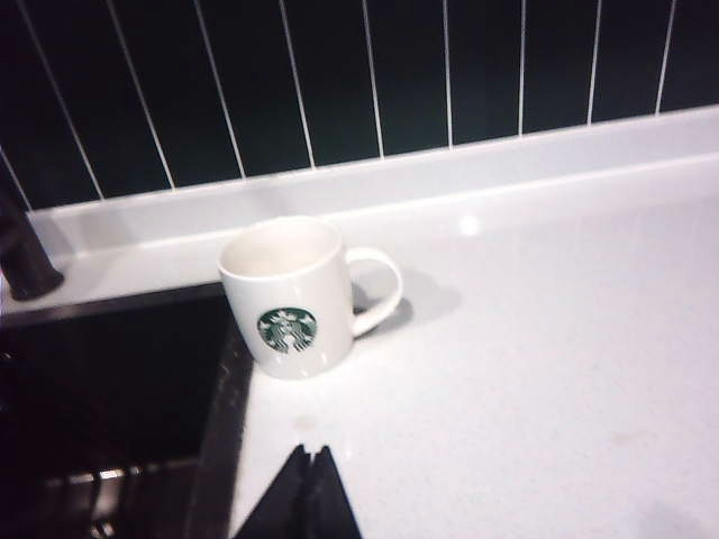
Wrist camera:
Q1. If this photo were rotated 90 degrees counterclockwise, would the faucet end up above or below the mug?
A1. Below

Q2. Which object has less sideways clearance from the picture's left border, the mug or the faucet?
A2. The faucet

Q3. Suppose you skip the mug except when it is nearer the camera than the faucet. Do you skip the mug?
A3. No

